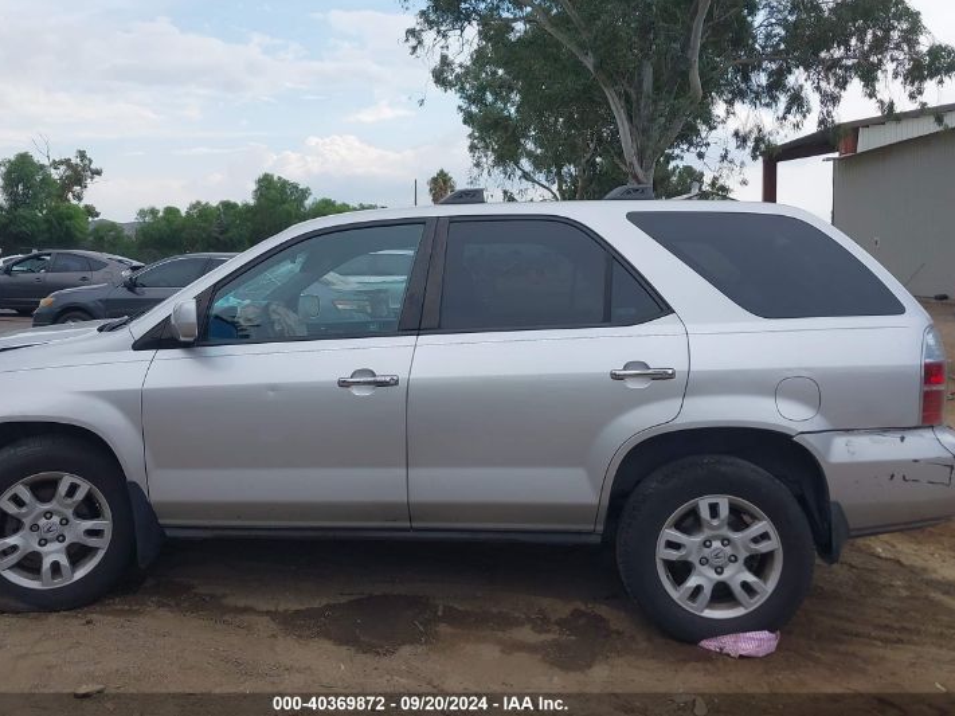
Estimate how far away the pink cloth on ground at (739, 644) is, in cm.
429.3
